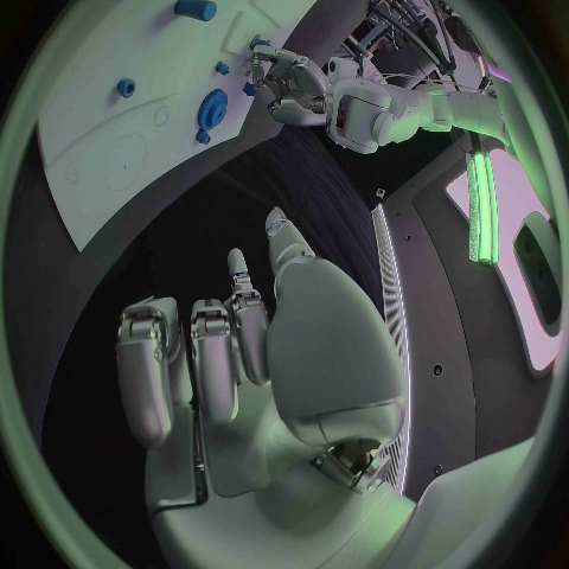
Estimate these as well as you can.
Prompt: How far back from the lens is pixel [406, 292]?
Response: about 1.45 metres

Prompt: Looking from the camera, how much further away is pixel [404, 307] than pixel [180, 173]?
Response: about 1.13 metres

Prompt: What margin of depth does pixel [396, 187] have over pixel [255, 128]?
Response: about 1.84 metres

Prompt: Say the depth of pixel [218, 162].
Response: about 0.38 metres

